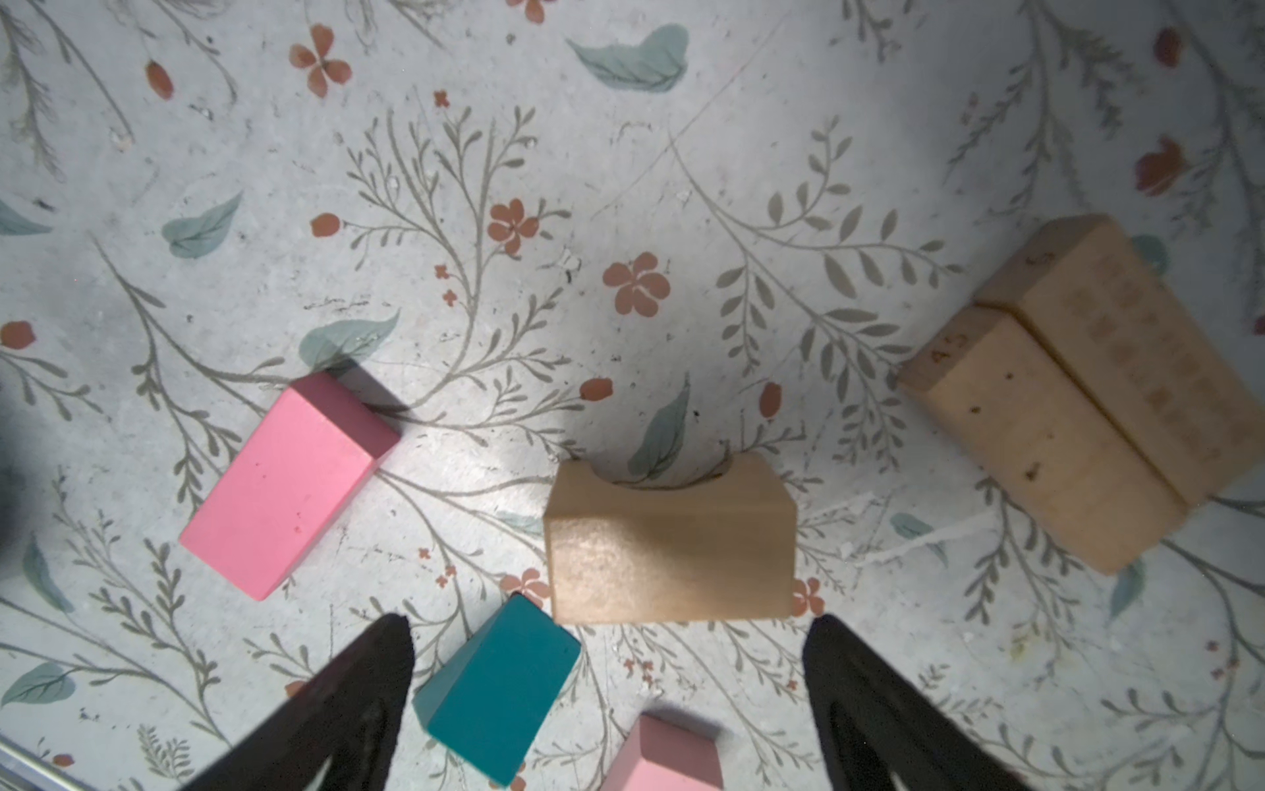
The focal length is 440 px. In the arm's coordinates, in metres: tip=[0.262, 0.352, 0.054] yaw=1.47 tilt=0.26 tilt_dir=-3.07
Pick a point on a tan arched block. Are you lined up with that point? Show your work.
Tan arched block: at (670, 542)
Where the gripper would land: (608, 593)
Offset right in the image ≈ 0.015 m
Offset up in the image ≈ 0.013 m
Image right, in the arm's axes = (cos(yaw), sin(yaw)) = (cos(1.47), sin(1.47)) = (0.101, 0.995)
Image up, in the arm's axes = (-sin(yaw), cos(yaw)) = (-0.995, 0.101)
Move = offset right × image right + offset up × image up = 0.015 × (0.101, 0.995) + 0.013 × (-0.995, 0.101) = (-0.011, 0.016) m
Target = tip + move = (0.262, 0.352) + (-0.011, 0.016) = (0.251, 0.368) m
Length of the move = √((-0.011)² + 0.016²) = 0.019 m
Lined up (within 0.02 m)? 0.019 < 0.02, so yes
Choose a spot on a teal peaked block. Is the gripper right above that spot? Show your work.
Teal peaked block: at (495, 690)
Where the gripper would land: (608, 593)
Offset right in the image ≈ -0.034 m
Offset up in the image ≈ -0.042 m
Image right, in the arm's axes = (cos(yaw), sin(yaw)) = (cos(1.47), sin(1.47)) = (0.101, 0.995)
Image up, in the arm's axes = (-sin(yaw), cos(yaw)) = (-0.995, 0.101)
Move = offset right × image right + offset up × image up = -0.034 × (0.101, 0.995) + (-0.042) × (-0.995, 0.101) = (0.038, -0.038) m
Target = tip + move = (0.262, 0.352) + (0.038, -0.038) = (0.300, 0.314) m
Length of the move = √(0.038² + (-0.038)²) = 0.054 m
Lined up (within 0.02 m)? 0.054 ≥ 0.02, so no
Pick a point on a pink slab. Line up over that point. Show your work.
Pink slab: at (663, 756)
Where the gripper would land: (608, 593)
Offset right in the image ≈ 0.017 m
Offset up in the image ≈ -0.071 m
Image right, in the arm's axes = (cos(yaw), sin(yaw)) = (cos(1.47), sin(1.47)) = (0.101, 0.995)
Image up, in the arm's axes = (-sin(yaw), cos(yaw)) = (-0.995, 0.101)
Move = offset right × image right + offset up × image up = 0.017 × (0.101, 0.995) + (-0.071) × (-0.995, 0.101) = (0.072, 0.010) m
Target = tip + move = (0.262, 0.352) + (0.072, 0.010) = (0.334, 0.362) m
Length of the move = √(0.072² + 0.010²) = 0.073 m
Lined up before moving (within 0.02 m)? 0.073 ≥ 0.02, so no
